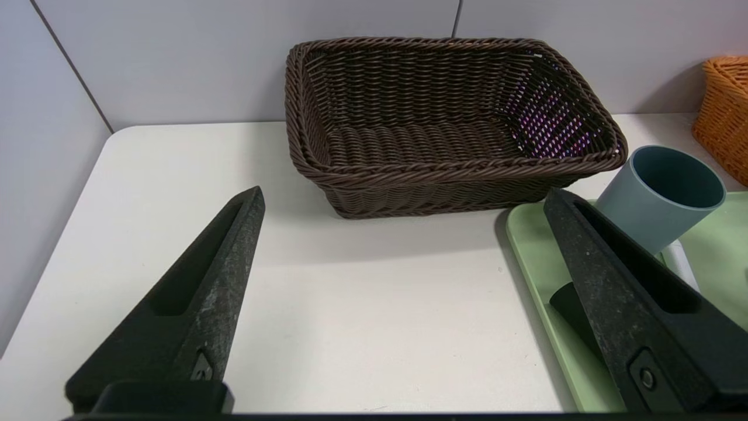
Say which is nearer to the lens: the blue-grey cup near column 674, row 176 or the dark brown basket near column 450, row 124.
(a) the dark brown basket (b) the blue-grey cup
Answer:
b
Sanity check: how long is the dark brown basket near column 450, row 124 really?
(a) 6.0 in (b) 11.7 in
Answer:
b
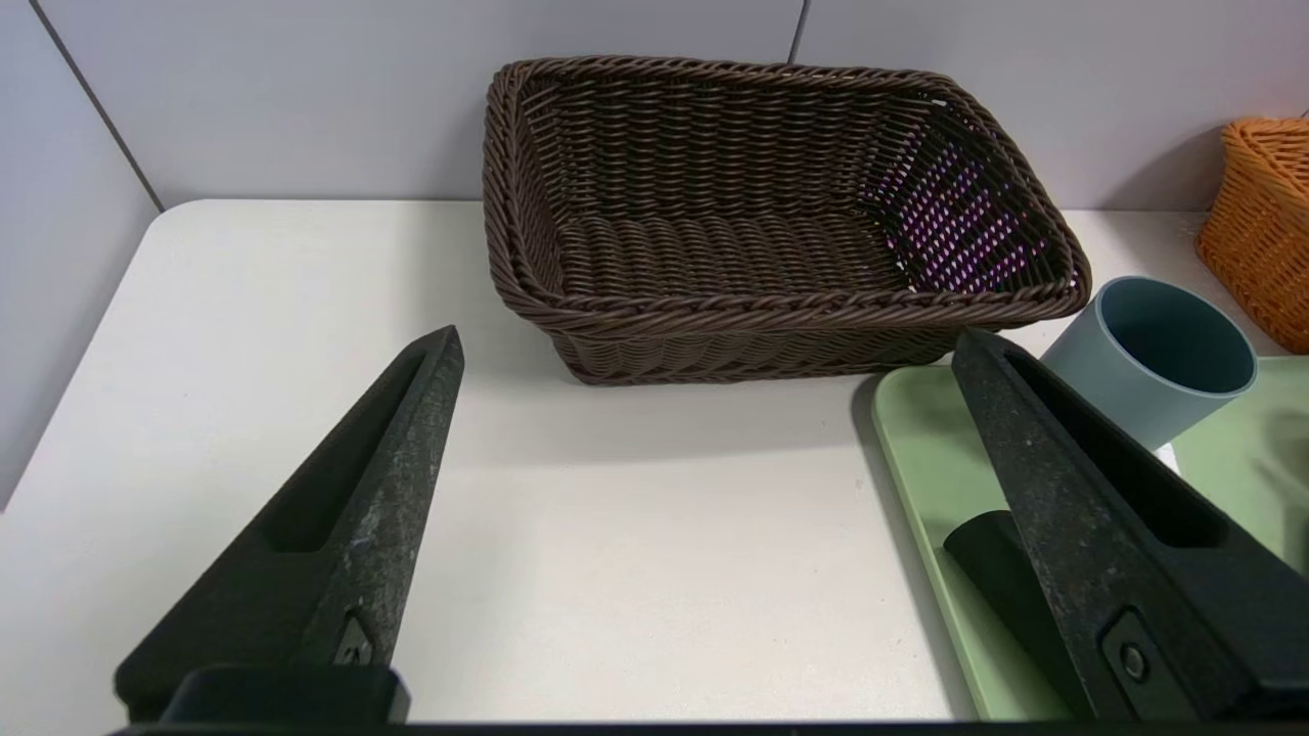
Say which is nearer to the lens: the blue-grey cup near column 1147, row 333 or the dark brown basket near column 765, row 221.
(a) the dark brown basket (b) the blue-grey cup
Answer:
b
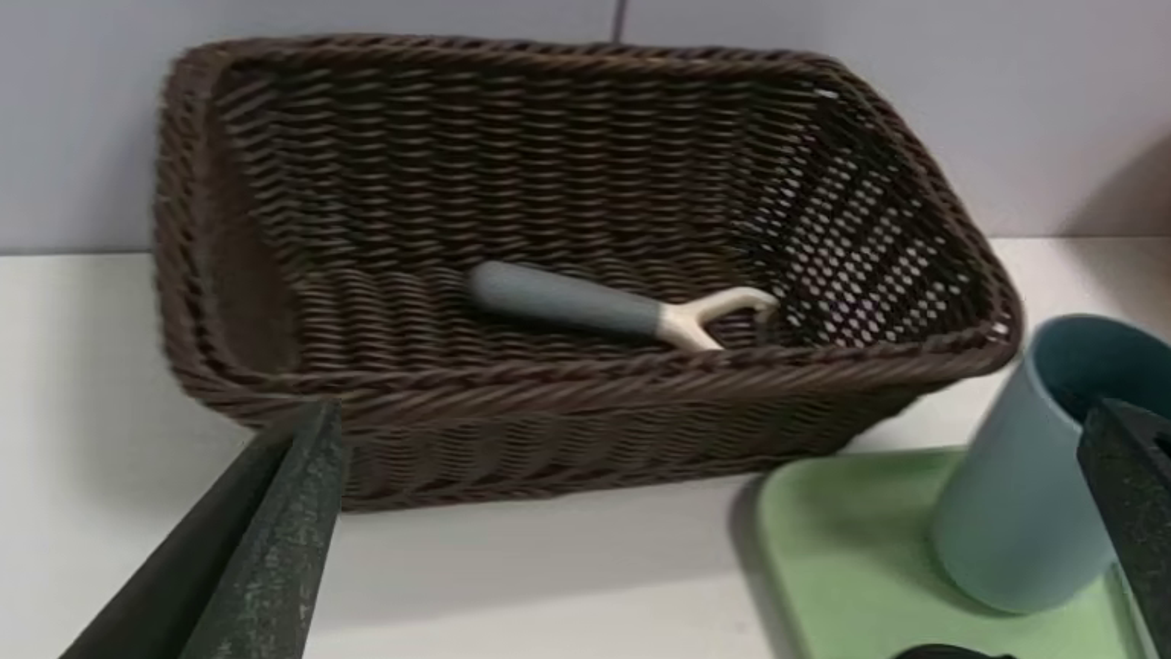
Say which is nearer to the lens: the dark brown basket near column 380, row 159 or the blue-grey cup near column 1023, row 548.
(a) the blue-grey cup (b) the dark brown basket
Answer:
a
